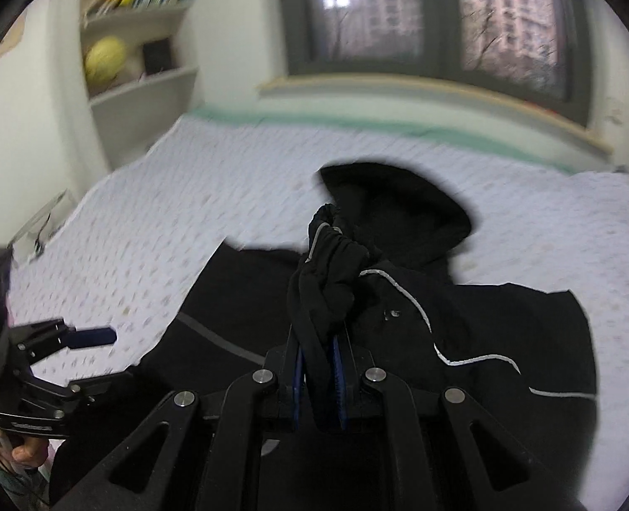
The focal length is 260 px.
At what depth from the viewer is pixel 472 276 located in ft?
1.22

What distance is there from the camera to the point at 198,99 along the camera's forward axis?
1.06 metres

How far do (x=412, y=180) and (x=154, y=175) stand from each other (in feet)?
2.75

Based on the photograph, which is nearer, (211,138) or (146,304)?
(146,304)

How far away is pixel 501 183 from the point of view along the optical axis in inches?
20.27

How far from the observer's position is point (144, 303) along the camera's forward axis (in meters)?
0.39

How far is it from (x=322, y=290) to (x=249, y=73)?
44.67 inches

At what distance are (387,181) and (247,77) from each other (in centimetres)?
89.6

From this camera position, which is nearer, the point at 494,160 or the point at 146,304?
the point at 146,304

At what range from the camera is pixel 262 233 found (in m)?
0.49

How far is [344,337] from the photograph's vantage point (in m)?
0.10

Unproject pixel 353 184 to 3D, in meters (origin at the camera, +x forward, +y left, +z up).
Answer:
(0.442, -0.069, 0.126)

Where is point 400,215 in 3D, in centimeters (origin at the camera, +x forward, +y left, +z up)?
(41.9, -14.5, 6.9)

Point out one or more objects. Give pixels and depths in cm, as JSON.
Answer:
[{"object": "sleeve cuff", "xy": [330, 265], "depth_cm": 13.0}]

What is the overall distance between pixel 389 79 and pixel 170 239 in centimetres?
80.4

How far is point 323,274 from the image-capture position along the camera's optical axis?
0.12m

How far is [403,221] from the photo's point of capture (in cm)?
41.0

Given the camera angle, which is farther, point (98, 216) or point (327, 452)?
point (98, 216)
